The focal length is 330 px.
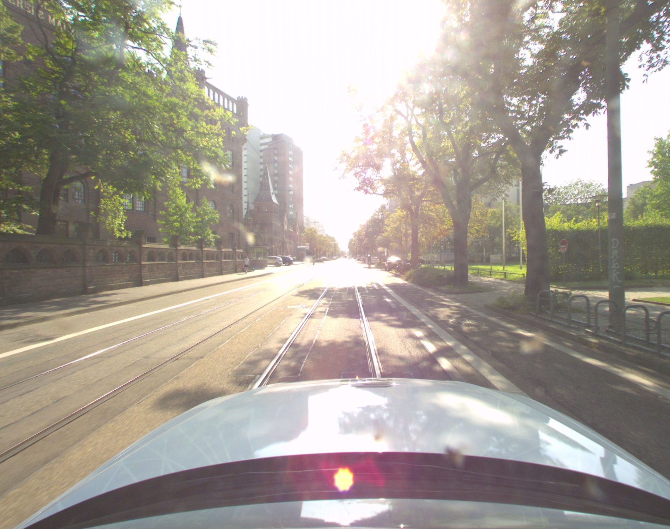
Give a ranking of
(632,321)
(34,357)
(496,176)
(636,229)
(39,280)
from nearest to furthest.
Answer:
(34,357), (632,321), (39,280), (496,176), (636,229)

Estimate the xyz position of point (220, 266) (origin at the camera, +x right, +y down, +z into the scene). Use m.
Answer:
(-9.36, 0.12, 27.87)

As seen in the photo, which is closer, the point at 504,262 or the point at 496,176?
the point at 496,176

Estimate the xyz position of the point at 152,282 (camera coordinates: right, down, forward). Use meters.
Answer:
(-9.77, 0.94, 18.53)

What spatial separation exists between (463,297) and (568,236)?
27.5 feet

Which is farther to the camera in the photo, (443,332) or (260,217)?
(260,217)

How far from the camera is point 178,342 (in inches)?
246

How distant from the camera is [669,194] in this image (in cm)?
2396

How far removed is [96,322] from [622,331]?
37.9 ft

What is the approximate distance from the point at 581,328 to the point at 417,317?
349cm

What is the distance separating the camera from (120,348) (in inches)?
232

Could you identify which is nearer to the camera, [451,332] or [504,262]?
[451,332]

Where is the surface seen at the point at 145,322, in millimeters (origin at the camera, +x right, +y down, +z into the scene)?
(-4620, 1392, 8499)

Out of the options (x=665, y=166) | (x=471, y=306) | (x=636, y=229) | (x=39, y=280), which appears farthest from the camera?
(x=665, y=166)

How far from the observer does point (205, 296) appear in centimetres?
1412

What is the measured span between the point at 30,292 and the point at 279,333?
34.0 feet

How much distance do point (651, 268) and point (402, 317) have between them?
1749 centimetres

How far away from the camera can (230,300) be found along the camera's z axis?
12.5 m

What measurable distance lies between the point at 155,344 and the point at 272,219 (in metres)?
59.5

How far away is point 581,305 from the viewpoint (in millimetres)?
9422

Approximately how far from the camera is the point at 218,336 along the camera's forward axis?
6644 millimetres

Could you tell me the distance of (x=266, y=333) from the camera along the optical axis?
6758mm

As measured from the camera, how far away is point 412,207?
2662cm
